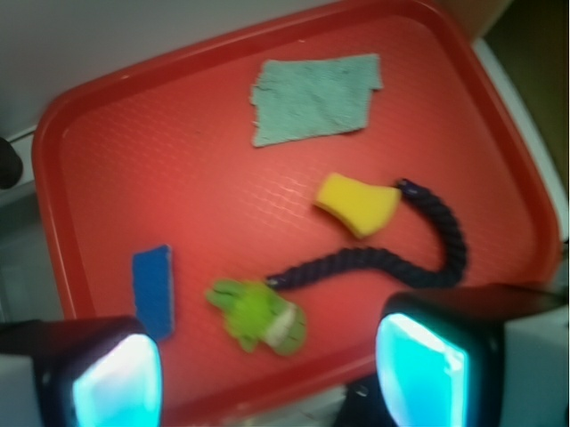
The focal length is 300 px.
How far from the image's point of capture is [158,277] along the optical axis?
0.754ft

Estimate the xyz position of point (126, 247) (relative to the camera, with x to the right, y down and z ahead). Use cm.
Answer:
(-12.2, 2.6, 24.7)

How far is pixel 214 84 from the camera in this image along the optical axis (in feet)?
0.876

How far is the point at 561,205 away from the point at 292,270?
273 mm

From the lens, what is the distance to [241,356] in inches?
9.03

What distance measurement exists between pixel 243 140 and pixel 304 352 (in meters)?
0.184

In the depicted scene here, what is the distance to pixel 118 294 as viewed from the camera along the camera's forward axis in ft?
0.788

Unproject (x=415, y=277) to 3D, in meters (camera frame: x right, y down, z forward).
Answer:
(0.113, 0.047, 0.226)

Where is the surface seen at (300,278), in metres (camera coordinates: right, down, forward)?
(0.023, 0.047, 0.228)

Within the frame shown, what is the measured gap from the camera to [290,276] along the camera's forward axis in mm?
228

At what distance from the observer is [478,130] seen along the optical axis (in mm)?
254

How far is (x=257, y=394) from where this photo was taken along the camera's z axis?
0.700ft

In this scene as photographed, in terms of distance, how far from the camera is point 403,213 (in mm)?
243

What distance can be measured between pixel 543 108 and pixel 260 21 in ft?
0.947

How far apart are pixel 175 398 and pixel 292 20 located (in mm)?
338

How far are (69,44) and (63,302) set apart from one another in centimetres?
21.0

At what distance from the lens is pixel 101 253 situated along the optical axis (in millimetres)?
246

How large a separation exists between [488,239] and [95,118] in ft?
1.205
